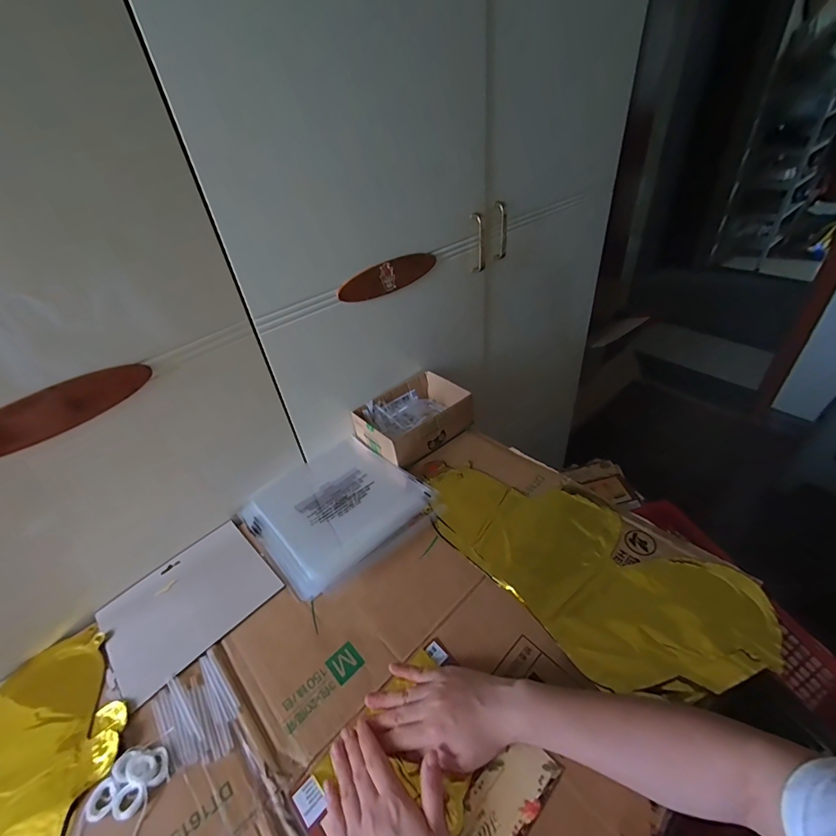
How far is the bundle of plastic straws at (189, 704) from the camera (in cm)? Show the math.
Opposite edges: (175, 677), (216, 759)
Physical size ≈ 9.8 cm
Size in pixels = √((216 - 175)² + (759 - 677)²) = 92 px
Focal length ≈ 400 px
Distance from the camera = focal length × physical size / size in pixels = 400 × 9.8 / 92 = 42.6 cm
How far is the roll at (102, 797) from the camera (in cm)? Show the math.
Opposite edges: (111, 778), (89, 823)
Physical size ≈ 4.7 cm
Size in pixels = √((111 - 89)² + (823 - 778)²) = 50 px
Distance from the camera = focal length × physical size / size in pixels = 400 × 4.7 / 50 = 37.6 cm
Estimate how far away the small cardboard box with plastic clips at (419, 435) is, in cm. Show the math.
Opposite edges: (367, 447), (463, 388)
Physical size ≈ 20.2 cm
Size in pixels = √((463 - 367)² + (447 - 388)²) = 113 px
Distance from the camera = focal length × physical size / size in pixels = 400 × 20.2 / 113 = 71.5 cm
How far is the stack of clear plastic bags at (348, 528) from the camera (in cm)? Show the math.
Opposite edges: (269, 561), (396, 465)
Physical size ≈ 24.6 cm
Size in pixels = √((396 - 269)² + (561 - 465)²) = 159 px
Distance from the camera = focal length × physical size / size in pixels = 400 × 24.6 / 159 = 61.9 cm
